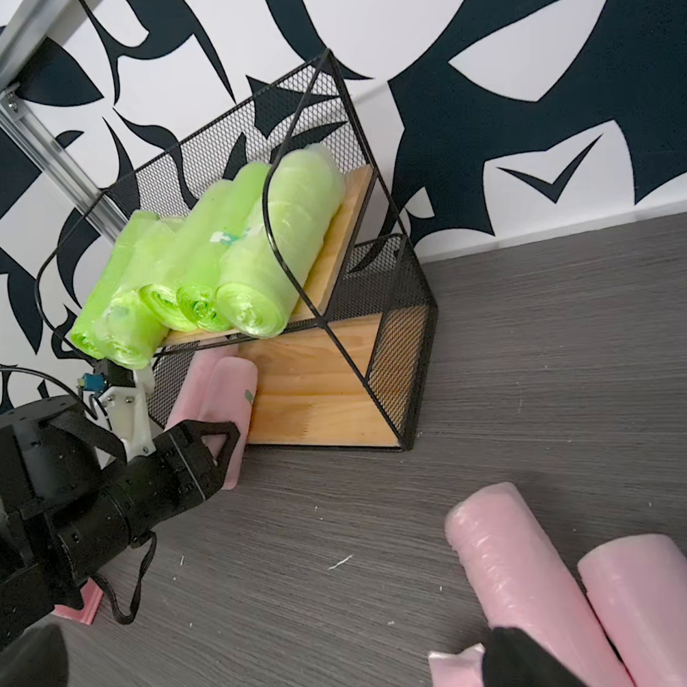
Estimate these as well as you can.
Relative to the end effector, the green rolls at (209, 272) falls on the left.
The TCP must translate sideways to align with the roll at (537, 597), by 13.9 centimeters right.
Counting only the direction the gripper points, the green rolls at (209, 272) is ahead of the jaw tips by 26.3 centimeters.
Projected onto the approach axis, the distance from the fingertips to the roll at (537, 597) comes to 11.6 centimeters.
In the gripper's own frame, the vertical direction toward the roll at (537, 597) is down.
